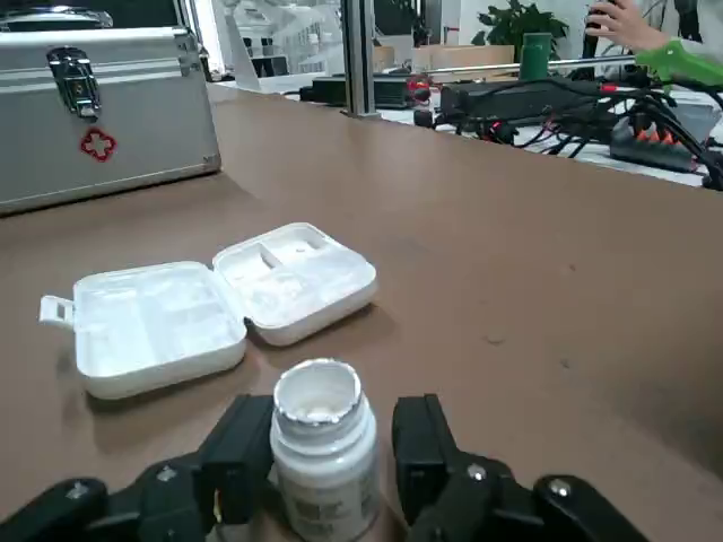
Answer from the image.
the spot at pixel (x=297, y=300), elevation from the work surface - 0.7 inches
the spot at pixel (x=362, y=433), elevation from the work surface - 1.7 inches
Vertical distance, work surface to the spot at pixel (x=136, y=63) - 5.0 inches
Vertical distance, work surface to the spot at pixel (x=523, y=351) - 0.0 inches
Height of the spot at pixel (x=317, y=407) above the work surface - 1.7 inches
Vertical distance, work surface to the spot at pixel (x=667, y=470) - 0.0 inches
